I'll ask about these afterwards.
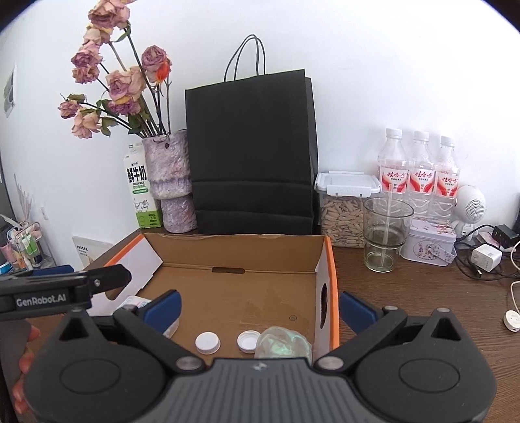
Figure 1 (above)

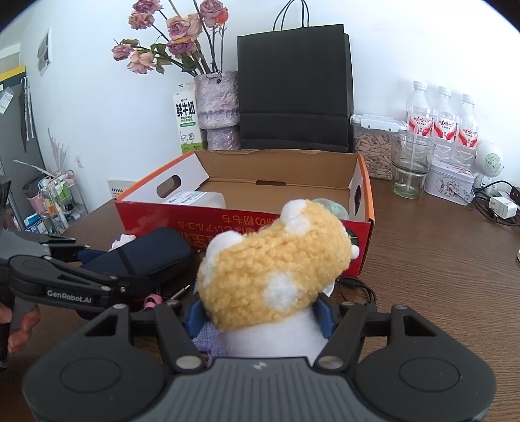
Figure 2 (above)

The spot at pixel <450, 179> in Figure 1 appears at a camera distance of 363mm.
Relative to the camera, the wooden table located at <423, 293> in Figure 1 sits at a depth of 309mm.
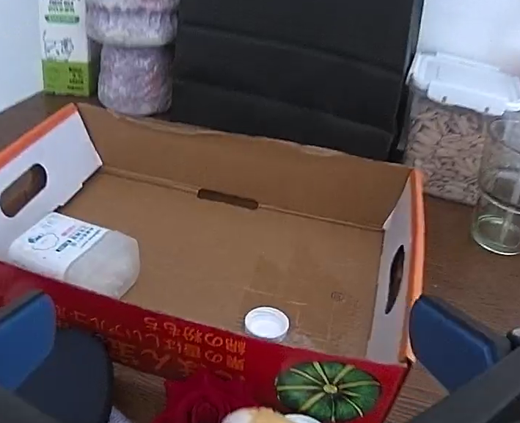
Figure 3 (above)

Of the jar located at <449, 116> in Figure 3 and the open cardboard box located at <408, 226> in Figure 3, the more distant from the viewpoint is the jar.
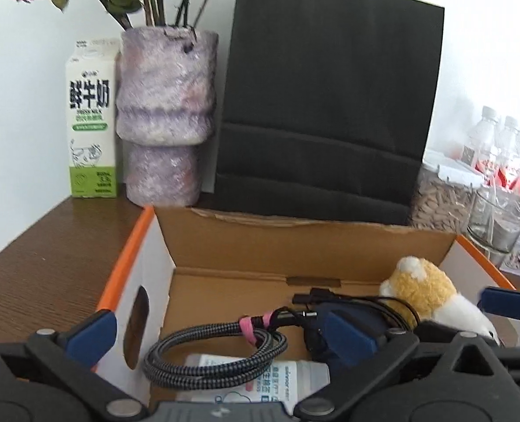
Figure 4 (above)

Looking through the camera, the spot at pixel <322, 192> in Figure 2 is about 416mm away.
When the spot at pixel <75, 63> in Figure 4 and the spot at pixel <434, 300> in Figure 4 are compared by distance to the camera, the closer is the spot at pixel <434, 300> in Figure 4.
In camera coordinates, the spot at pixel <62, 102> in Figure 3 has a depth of 681mm.
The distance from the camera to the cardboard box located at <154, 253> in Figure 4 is 257mm.
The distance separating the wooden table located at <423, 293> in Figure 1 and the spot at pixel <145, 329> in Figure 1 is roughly 382mm.
